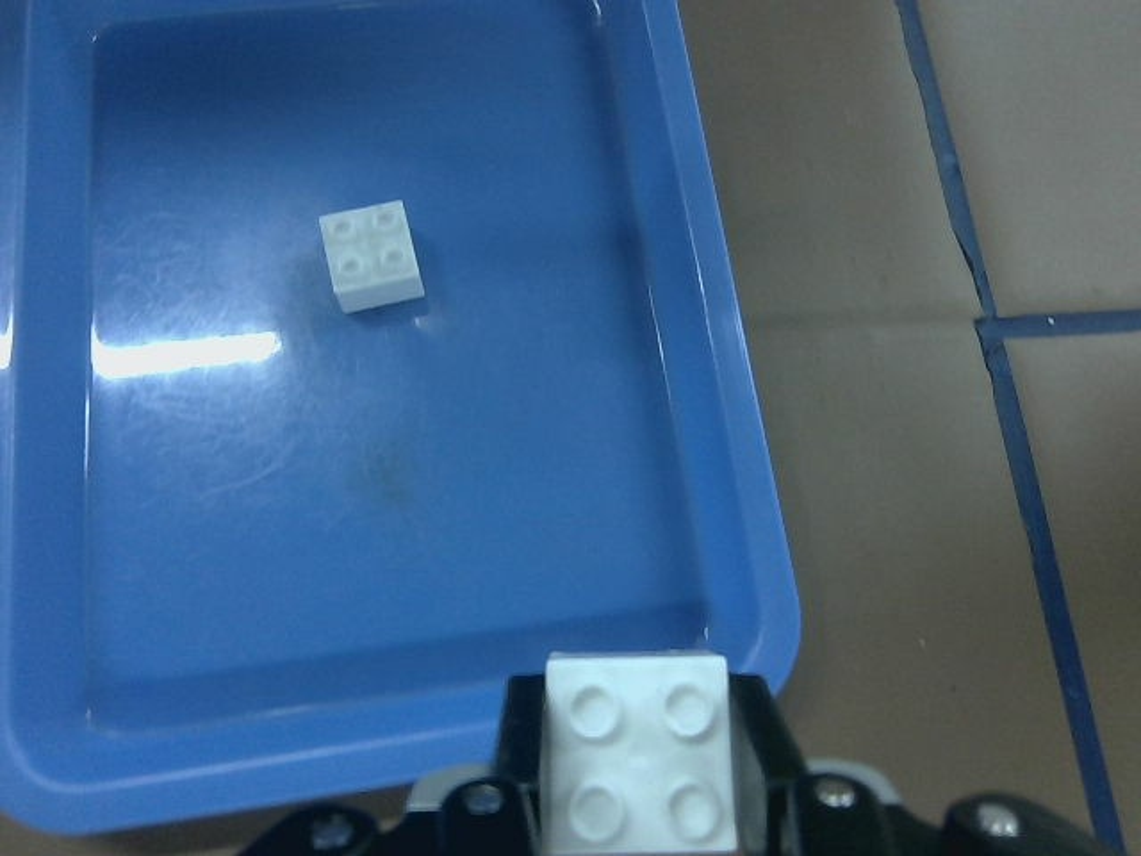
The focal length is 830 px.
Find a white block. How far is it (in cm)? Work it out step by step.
Pixel: (369, 254)
Edge pixels: (360, 209), (381, 304)
Apparent size = √((381 − 360)² + (304 − 209)²) = 97 px
Physical size ≈ 3.7 cm
Distance from the camera = focal length × physical size / apparent size = 830 × 3.7 / 97 = 31.7 cm
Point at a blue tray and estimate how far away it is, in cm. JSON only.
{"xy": [295, 521], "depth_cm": 30.1}
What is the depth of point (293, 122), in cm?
34.5
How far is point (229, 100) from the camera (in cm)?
34.5
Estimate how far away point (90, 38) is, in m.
0.35
